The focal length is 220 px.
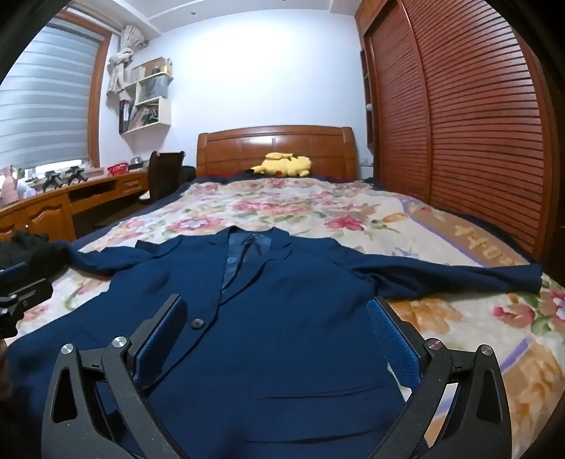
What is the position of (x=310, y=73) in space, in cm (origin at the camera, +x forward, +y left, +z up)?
(168.3, -33.5, 156.5)

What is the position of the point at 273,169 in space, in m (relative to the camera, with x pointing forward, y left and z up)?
(1.657, 0.024, 0.507)

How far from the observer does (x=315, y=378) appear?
6.50 inches

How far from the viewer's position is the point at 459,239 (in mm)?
415

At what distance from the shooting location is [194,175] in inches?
77.02

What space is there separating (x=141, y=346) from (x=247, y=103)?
219.4cm

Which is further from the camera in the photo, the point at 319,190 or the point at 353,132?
the point at 353,132

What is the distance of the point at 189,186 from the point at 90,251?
1.216 meters

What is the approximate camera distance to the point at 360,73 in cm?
162.4

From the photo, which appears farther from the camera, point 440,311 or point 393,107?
point 393,107

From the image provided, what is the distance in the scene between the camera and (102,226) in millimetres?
1140

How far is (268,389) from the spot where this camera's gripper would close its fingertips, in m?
0.101

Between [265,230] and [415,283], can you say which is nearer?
[415,283]

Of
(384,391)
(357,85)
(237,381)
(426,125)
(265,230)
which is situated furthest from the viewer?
(357,85)

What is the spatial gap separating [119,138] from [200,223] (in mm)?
1941

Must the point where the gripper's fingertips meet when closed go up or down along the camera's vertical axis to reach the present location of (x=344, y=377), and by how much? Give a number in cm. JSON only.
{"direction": "down", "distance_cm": 9.6}

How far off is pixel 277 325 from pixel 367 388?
14.4cm

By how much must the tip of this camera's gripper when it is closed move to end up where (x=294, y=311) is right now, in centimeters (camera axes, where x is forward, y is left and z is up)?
(15.6, -2.3, -7.0)

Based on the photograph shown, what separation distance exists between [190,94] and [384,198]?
209.0 cm

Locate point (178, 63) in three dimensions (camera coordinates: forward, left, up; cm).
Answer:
(163.8, 106.4, 186.2)

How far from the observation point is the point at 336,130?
5.929ft

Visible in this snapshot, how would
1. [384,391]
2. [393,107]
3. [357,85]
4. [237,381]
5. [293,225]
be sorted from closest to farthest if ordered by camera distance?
[384,391]
[237,381]
[293,225]
[393,107]
[357,85]

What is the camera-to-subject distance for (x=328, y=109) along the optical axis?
5.887 ft

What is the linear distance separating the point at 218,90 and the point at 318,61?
1047 millimetres

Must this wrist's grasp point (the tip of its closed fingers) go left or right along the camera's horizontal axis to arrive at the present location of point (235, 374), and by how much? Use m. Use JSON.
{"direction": "left", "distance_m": 0.040}

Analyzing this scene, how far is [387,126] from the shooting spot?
50.77 inches

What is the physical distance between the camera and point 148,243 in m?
0.483
